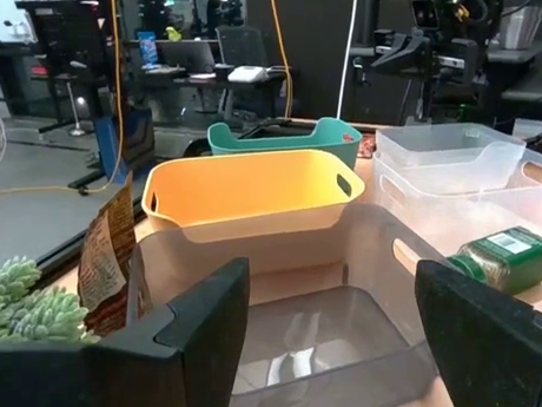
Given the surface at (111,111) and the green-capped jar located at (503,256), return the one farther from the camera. surface at (111,111)
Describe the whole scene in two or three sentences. Two black gripper fingers reach towards a translucent grey bin, with yellow, teal and clear bins around it on a table. A green-capped jar lies on the right, while a brown packet and a pale green plant are on the left. Behind the table is a workspace with desks, a chair, cables and equipment.
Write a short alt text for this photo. Black gripper fingers in front of colourful plastic bins on a workshop table.
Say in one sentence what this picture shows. A dark gripper is held over a table with several plastic bins, a green-capped jar, a brown packet and a succulent-like plant.
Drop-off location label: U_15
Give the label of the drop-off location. U_15
